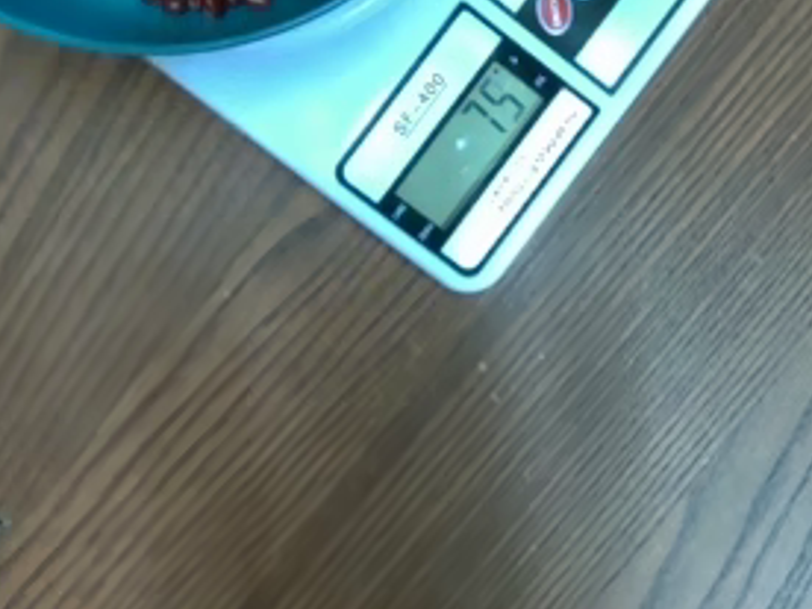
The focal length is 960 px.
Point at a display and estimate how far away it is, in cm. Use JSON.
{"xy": [472, 142], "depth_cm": 30.0}
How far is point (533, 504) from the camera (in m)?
0.313
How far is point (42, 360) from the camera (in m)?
0.313
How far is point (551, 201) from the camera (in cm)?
30.3
